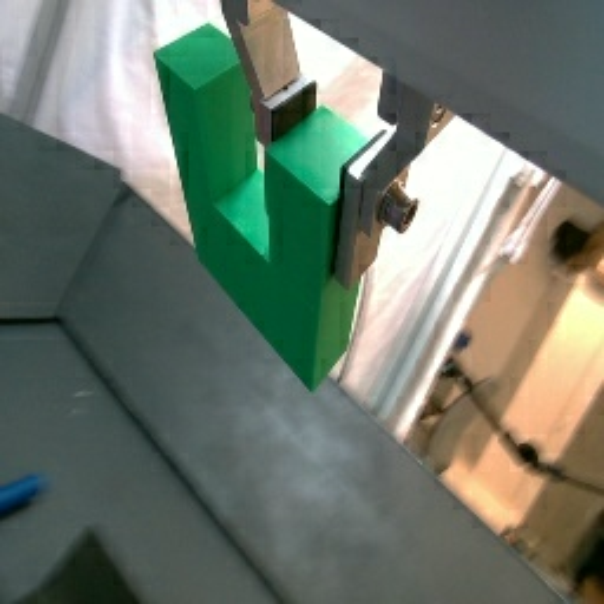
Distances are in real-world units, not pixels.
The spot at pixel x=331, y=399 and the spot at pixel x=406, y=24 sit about 44.6 cm from each other.
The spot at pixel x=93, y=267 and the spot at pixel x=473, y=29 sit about 60.6 cm from each other.
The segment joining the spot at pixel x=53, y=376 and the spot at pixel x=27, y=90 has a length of 58.9 cm.
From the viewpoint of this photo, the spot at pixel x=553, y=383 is 272.1 cm away.
